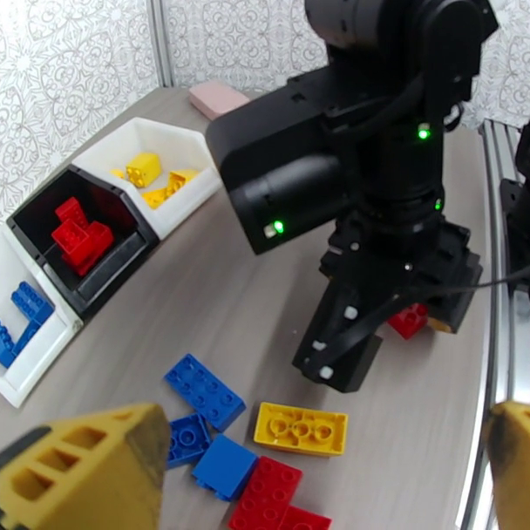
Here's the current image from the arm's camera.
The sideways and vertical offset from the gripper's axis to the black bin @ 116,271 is 0.200 m left and 0.075 m down.
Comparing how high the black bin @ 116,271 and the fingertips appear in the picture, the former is higher.
